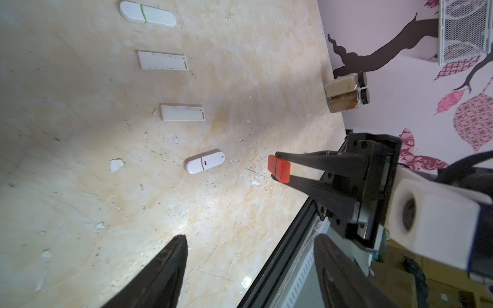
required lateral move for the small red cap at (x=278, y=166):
Right
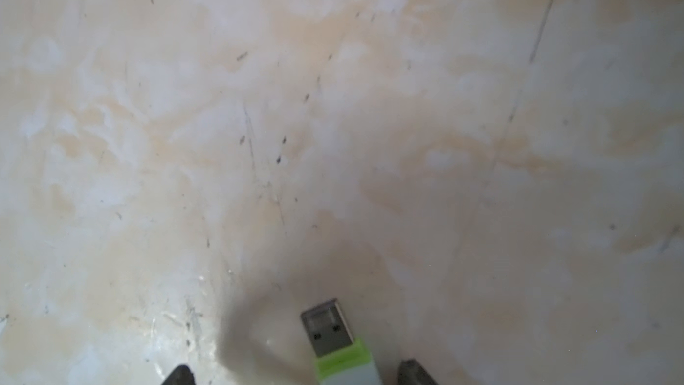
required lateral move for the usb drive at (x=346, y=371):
Right
